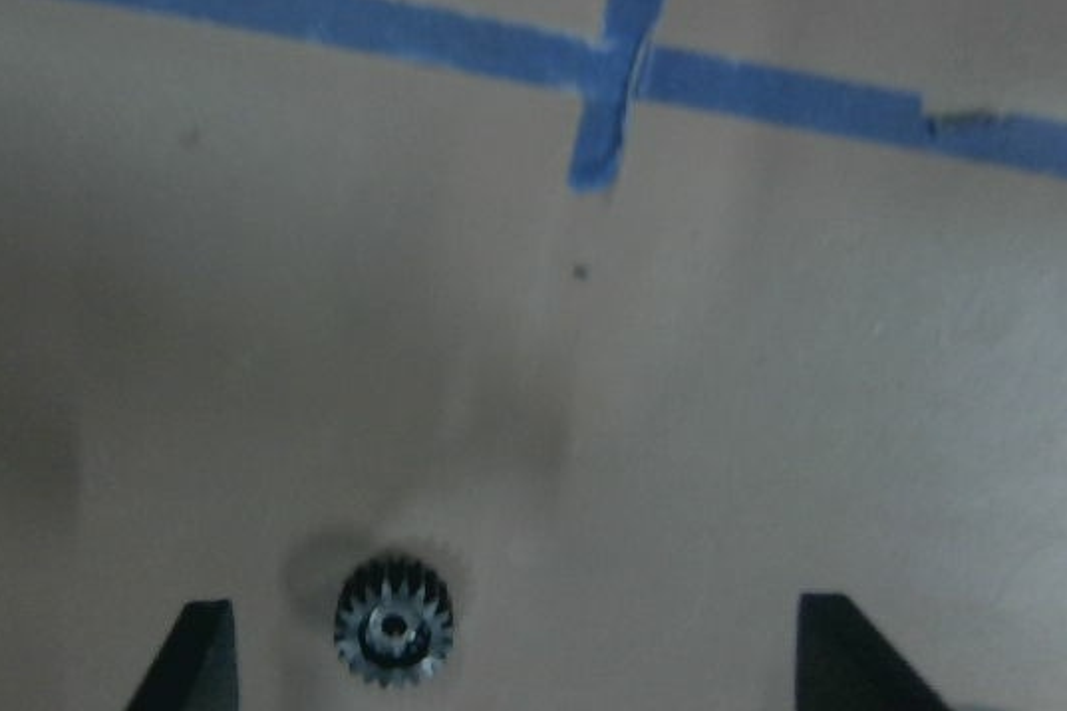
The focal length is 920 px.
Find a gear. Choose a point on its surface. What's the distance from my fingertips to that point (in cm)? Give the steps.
Where the fingertips would meet: at (510, 616), depth ≈ 16.0 cm
Gear: at (396, 624), depth ≈ 17.1 cm
Forward = object depth − fingertip depth = 17.1 − 16.0 = 1.1 cm
Right of the fingertips ≈ -2.0 cm
Down from the fingertips ≈ 0.6 cm
Distance = √(forward² + right² + down²) = √(1.1² + (-2.0)² + 0.6²) = 2.4 cm
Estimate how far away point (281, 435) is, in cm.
17.1
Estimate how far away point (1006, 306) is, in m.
0.172
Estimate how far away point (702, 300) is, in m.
0.170
